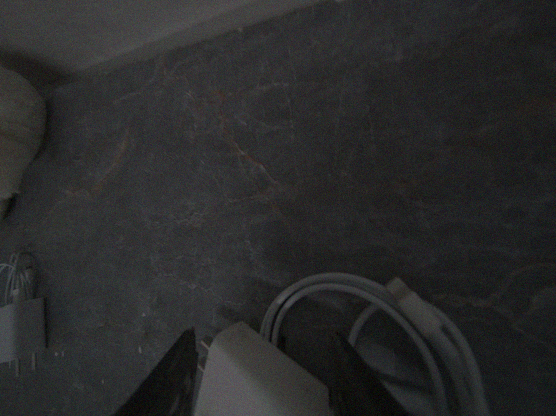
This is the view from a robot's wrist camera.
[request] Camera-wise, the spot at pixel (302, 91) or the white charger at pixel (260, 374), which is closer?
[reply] white charger at pixel (260, 374)
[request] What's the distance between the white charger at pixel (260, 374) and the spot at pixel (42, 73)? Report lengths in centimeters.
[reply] 41.7
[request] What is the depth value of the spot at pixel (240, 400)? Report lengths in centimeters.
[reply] 9.2
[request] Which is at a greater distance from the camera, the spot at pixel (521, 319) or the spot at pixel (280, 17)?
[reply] spot at pixel (280, 17)
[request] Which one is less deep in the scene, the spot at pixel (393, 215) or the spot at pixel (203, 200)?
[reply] spot at pixel (393, 215)
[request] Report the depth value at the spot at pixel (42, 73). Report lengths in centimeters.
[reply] 28.0
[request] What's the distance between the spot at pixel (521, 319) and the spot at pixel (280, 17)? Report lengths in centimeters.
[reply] 17.3
